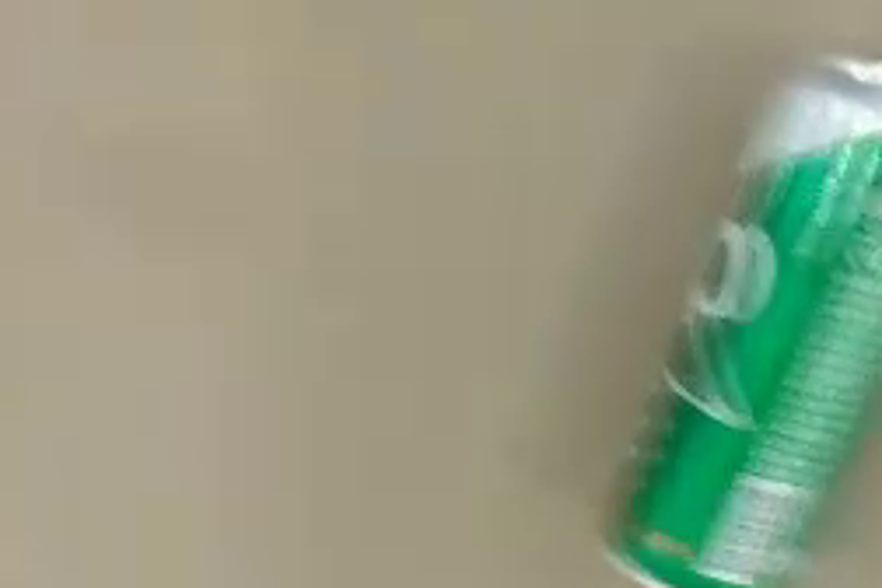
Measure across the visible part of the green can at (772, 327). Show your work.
Real size ~ 5.0 cm
Edges: (695, 289), (880, 380)
Size in the image = sqrt((880 - 695)**2 + (380 - 289)**2) = 206 px
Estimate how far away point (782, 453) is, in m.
0.299
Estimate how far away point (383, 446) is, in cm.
38.8
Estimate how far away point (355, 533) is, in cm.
40.1
